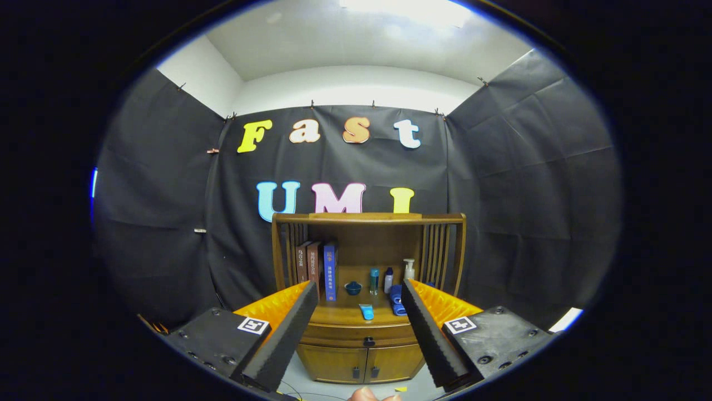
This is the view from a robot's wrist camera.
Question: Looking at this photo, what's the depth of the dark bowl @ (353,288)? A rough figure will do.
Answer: about 70 cm

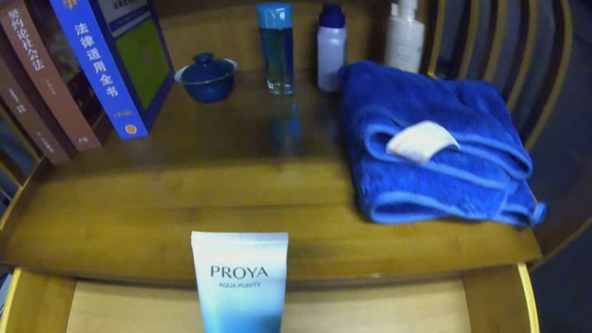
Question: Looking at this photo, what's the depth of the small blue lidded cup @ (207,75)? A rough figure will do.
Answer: about 33 cm

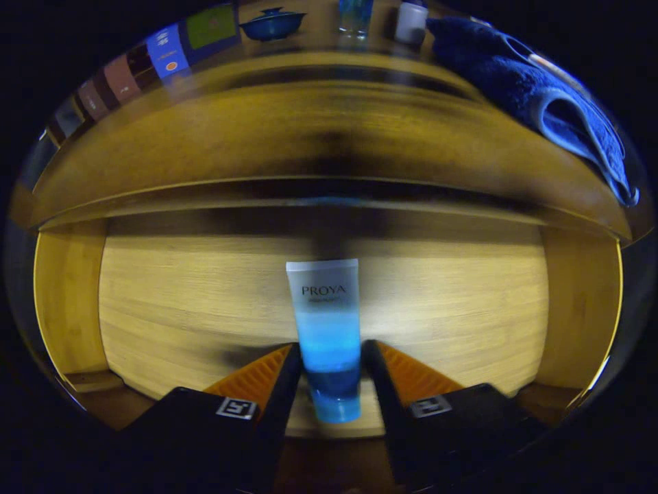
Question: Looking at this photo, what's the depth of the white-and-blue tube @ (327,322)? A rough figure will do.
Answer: about 13 cm

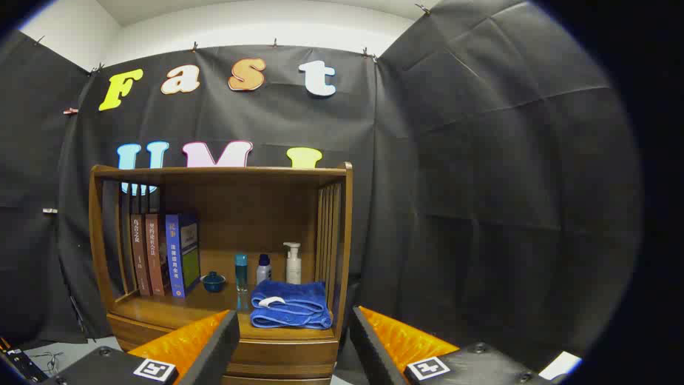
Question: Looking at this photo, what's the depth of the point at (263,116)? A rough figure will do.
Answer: about 112 cm

